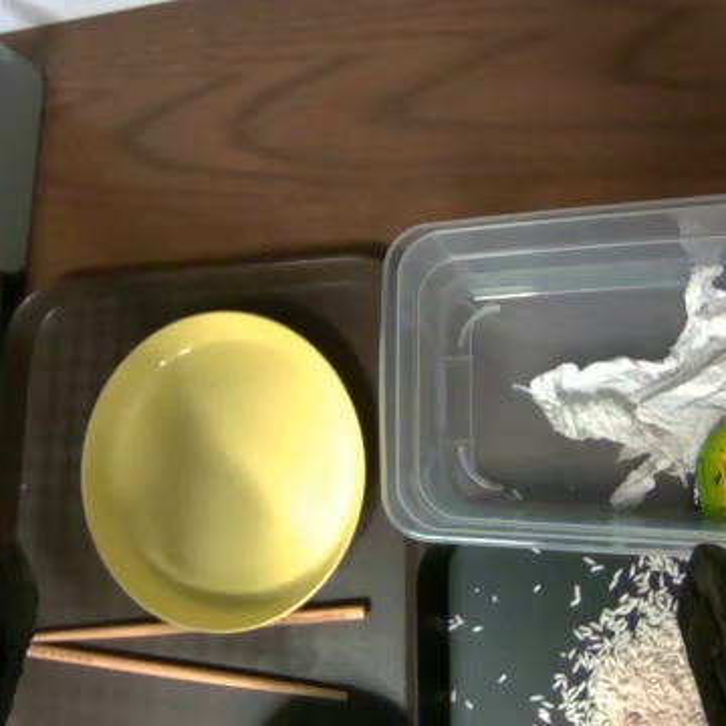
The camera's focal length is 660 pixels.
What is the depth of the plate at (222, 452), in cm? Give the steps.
Real size ≈ 18.6 cm
Edge pixels: (223, 313), (223, 632)
Size in the image = 632 - 313 = 319 px
Depth = focal length * real size / size in the image = 660 * 18.6 / 319 = 38.5 cm
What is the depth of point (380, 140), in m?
0.405
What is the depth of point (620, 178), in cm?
35.8
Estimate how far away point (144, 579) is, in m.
0.399
